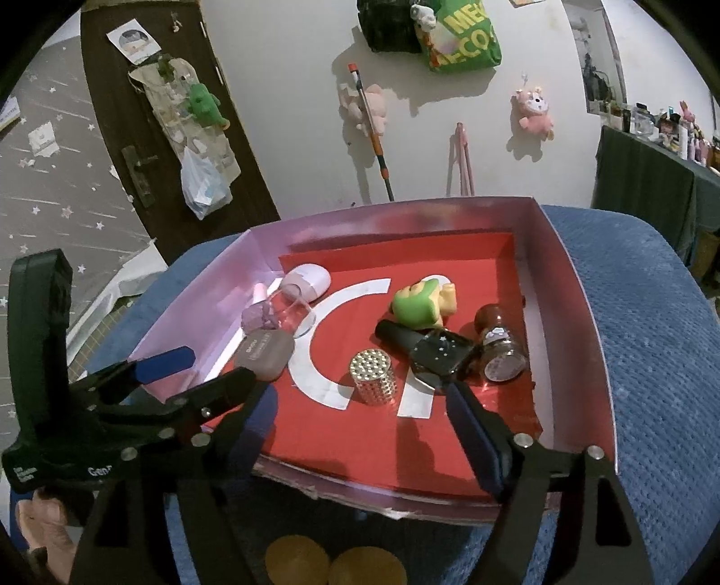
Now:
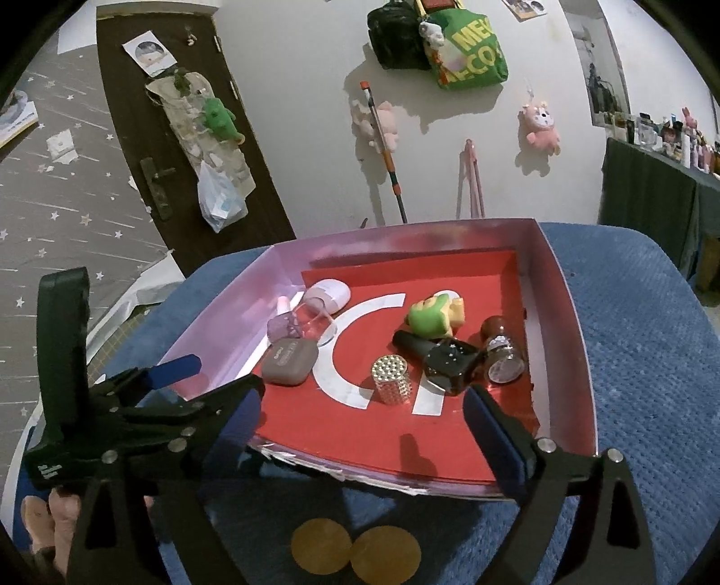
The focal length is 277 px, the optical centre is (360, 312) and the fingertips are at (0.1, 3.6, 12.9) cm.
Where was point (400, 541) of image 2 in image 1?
[381, 565]
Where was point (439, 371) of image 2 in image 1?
[428, 368]
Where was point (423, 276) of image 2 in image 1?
[410, 260]
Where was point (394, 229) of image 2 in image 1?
[379, 208]
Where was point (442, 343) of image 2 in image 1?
[431, 335]
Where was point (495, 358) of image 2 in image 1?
[492, 354]
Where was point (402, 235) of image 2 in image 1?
[388, 215]
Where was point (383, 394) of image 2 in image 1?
[363, 394]
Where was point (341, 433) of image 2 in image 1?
[318, 438]
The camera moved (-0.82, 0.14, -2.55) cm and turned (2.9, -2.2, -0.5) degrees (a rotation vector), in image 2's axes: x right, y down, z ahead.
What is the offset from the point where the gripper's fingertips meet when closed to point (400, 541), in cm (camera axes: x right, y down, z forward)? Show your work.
In image 1: (381, 565)
Lens distortion: too large to triangulate
Depth ~ 10.6 cm
Right of the camera ~ 2.1 cm
Down from the camera ~ 11.9 cm
Offset = (right, down, depth) - fingertips = (2.1, 11.9, 10.6) - (0.1, 3.6, 12.9) = (2.0, 8.3, -2.3) cm
Between the fingers? no
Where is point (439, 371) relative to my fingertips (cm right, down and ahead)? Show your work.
In image 1: (428, 368)
Lens distortion: small
Without the rotation = (428, 368) rotated by (-2.9, 2.2, 0.5) degrees = (440, 384)
Parallax in y = 384 - 371 = 13 px
Pixels from centre = 384 - 312 = 72 px
Depth = (focal length * move down - pixels from centre * move ahead) / parallax = (277 * 0.14 - 72 * (-2.55)) / 13 = (38.78 - (-183.6)) / 13 = 222.38 / 13 = 17.1 cm
Right of the camera ~ 5.1 cm
Down from the camera ~ 3.8 cm
Offset = (right, down, depth) - fingertips = (5.1, 3.8, 17.1) - (0.1, 3.6, 12.9) = (5.0, 0.2, 4.2) cm
Between the fingers? no
